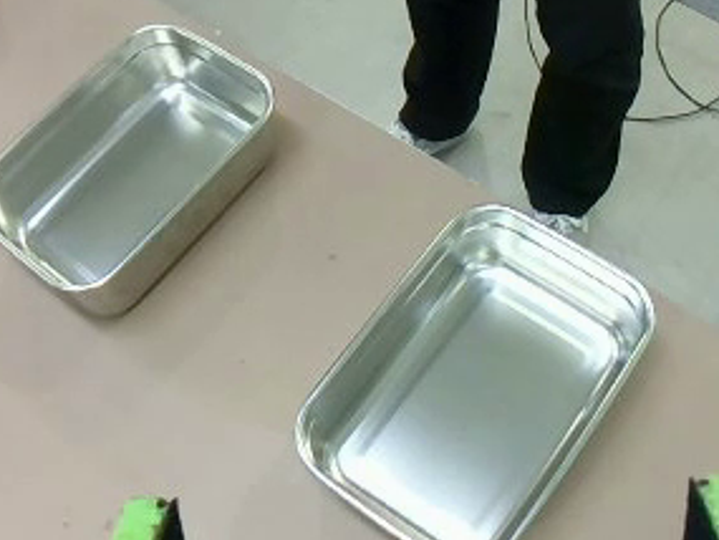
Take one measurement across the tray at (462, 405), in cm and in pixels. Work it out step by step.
Actual size ≈ 13.1 cm
Edge pixels: (379, 311), (579, 453)
Size in the image = √((579 - 379)² + (453 - 311)²) = 245 px
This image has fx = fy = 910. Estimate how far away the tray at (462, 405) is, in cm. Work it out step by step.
Distance from the camera = focal length × actual size / size in the image = 910 × 13.1 / 245 = 48.7 cm
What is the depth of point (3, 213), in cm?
55.7
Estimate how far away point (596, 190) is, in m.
1.491
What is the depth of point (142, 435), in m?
0.511
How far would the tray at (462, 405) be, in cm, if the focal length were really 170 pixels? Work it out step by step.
Distance from the camera = focal length × actual size / size in the image = 170 × 13.1 / 245 = 9.1 cm
